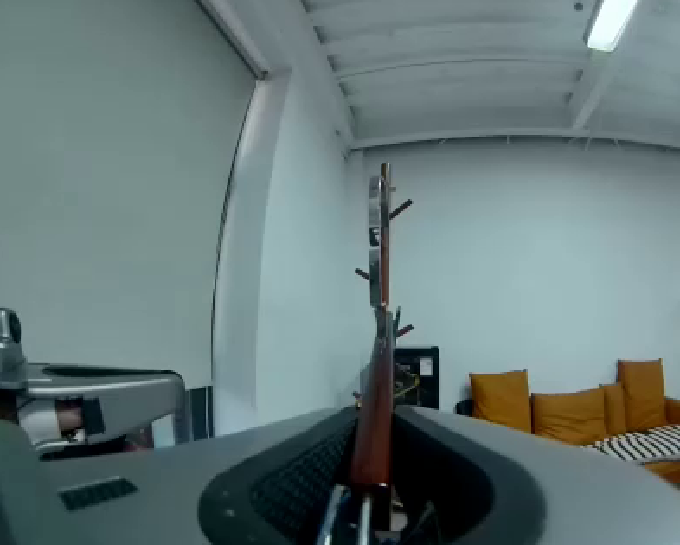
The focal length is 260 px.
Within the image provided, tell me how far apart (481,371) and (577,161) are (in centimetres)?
189.5

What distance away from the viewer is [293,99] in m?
1.353

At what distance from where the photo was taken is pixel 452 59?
4.591ft

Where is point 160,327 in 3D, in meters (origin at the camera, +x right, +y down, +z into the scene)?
(-0.658, 0.194, 0.863)

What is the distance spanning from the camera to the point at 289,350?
124.7 cm

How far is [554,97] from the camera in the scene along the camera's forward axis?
1432 mm

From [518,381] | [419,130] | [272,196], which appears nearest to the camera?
[272,196]

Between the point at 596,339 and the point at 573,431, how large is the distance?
26.71 inches

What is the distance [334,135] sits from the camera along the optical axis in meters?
2.022

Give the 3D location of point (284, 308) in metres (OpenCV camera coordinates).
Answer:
(-0.264, 0.171, 1.235)

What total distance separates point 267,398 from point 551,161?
2.566 m

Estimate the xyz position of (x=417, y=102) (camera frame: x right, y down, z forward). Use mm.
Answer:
(595, -1386, 1854)

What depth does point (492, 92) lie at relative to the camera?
5.192 ft

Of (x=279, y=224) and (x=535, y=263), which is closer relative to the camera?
(x=279, y=224)

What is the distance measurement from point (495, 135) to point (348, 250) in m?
1.621

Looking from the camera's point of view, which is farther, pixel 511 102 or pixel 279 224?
pixel 511 102

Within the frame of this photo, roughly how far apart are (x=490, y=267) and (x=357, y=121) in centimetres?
168.8

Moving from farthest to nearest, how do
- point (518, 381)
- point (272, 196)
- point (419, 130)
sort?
1. point (419, 130)
2. point (518, 381)
3. point (272, 196)

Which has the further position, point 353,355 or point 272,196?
point 353,355

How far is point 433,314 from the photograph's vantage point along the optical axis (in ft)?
5.882

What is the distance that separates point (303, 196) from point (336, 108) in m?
0.885

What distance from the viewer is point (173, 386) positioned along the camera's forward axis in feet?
0.438

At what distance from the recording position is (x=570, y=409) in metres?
1.147
